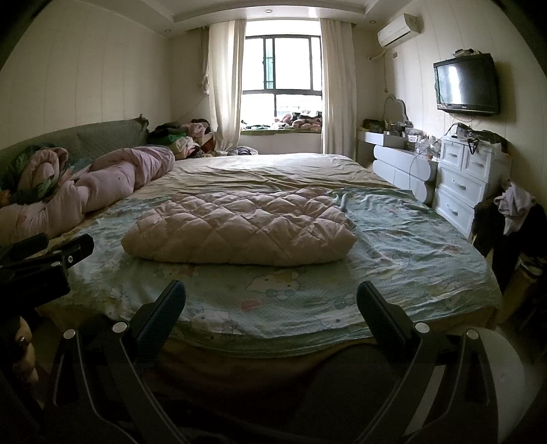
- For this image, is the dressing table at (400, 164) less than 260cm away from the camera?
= yes
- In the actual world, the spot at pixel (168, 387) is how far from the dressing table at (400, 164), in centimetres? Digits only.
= 218.3
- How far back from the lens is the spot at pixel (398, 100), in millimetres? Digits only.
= 2010
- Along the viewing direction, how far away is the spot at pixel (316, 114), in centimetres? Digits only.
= 279.4
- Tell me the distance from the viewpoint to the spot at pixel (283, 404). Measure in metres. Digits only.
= 0.194
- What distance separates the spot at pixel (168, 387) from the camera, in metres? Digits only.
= 0.206
